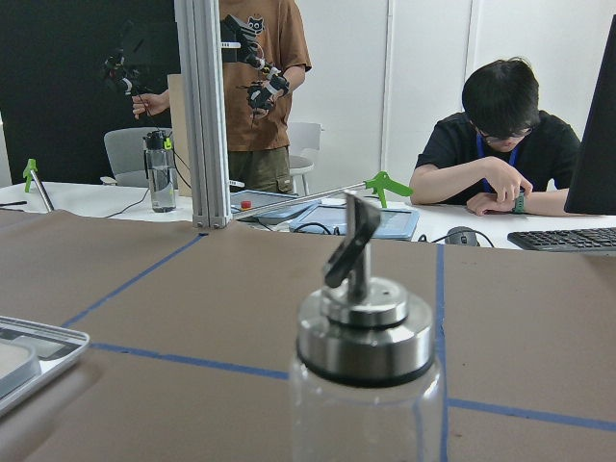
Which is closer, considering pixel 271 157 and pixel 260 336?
pixel 260 336

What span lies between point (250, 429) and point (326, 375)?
0.702 ft

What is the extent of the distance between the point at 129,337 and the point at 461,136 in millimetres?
1167

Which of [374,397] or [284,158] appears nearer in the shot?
[374,397]

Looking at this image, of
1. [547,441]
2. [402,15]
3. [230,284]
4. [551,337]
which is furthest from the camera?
[402,15]

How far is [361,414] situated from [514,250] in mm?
627

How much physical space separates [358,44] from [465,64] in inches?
22.74

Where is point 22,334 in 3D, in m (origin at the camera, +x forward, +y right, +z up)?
(0.425, -0.275, -0.101)

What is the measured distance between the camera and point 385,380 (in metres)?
0.15

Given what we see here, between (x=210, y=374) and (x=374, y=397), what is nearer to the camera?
(x=374, y=397)

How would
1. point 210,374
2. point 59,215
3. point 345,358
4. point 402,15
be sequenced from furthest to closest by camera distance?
point 402,15, point 59,215, point 210,374, point 345,358

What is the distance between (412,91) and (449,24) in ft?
1.22

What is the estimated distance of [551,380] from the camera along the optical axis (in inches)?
15.33

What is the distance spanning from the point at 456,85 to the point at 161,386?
93.41 inches

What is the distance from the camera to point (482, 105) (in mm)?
1111

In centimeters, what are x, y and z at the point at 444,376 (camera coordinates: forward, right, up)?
(39.6, 12.0, -13.1)

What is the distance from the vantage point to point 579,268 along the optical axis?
63.4cm

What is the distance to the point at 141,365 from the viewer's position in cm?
41.5

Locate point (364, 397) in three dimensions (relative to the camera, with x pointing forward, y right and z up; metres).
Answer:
(0.149, 0.018, -0.057)

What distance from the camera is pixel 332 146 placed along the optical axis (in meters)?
2.63

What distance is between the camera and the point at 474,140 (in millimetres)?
1330

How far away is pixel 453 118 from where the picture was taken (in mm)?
1430

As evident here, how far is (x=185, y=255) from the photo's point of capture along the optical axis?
68.8cm
